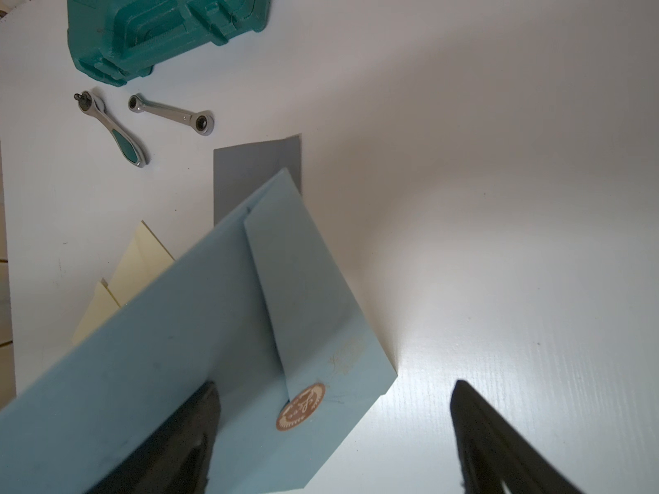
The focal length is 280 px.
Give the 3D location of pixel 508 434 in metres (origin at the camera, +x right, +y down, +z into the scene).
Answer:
(0.046, 0.045, 0.071)

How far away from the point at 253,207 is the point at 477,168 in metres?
0.20

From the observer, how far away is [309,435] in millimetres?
187

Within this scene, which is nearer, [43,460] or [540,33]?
[43,460]

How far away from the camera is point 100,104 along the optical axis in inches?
15.07

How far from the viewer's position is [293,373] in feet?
0.43

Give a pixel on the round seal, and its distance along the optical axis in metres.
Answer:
[301,406], 0.154 metres

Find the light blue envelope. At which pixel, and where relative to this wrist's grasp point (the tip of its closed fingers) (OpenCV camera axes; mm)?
(187,342), offset (-43, -23, -13)

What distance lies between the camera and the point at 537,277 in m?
0.21

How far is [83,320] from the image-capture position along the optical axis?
411mm

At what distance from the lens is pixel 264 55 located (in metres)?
0.29

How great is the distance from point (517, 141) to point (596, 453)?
0.706 feet

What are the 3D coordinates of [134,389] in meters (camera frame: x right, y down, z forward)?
(-0.054, 0.037, 0.077)

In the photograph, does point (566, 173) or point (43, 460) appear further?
point (566, 173)

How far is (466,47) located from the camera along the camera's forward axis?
0.732 ft

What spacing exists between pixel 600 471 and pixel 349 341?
203 mm

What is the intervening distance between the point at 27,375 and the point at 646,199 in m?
0.80

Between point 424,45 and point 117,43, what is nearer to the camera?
point 424,45

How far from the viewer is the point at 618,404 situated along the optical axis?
19.0 cm
